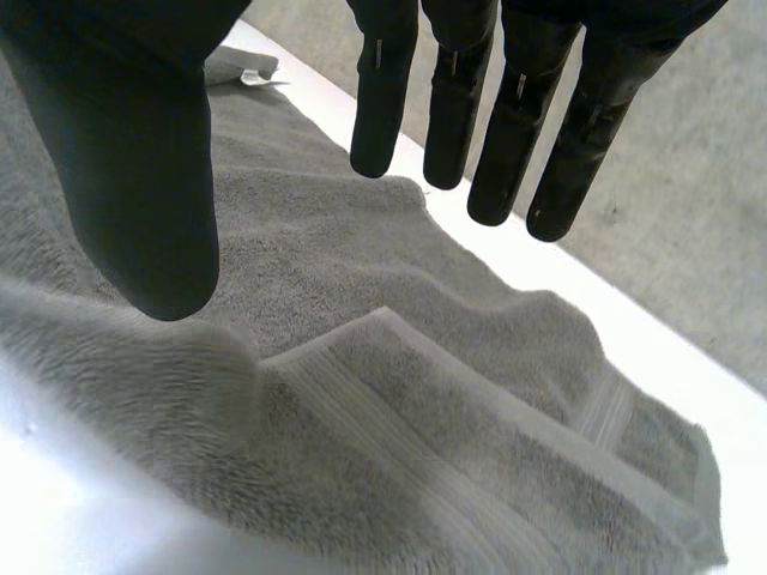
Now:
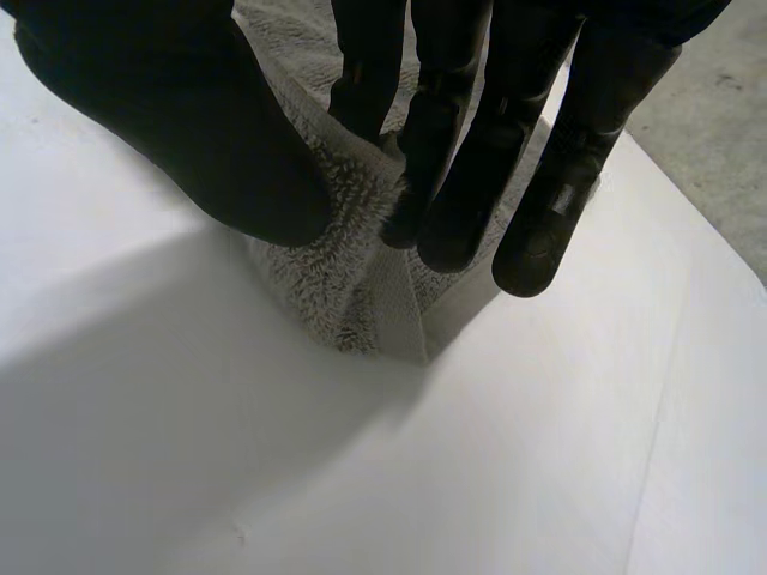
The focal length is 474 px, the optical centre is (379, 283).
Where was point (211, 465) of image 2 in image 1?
out of view
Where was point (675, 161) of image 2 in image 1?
[756, 371]
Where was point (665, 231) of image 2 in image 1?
out of view
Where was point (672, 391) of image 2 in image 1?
out of view
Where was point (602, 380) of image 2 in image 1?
out of view
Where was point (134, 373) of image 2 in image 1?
out of view
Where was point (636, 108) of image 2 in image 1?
[698, 322]
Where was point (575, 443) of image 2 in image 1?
out of view
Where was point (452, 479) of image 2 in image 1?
out of view
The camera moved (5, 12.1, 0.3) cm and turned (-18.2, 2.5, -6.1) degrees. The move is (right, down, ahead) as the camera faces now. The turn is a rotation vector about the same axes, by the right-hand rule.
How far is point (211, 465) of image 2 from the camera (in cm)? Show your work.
Same point in image 1: out of view, so can't triangulate
Estimated depth ≈ 12.9 cm
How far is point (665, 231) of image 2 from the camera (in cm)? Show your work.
Same point in image 1: out of view, so can't triangulate
Estimated depth ≈ 43.5 cm
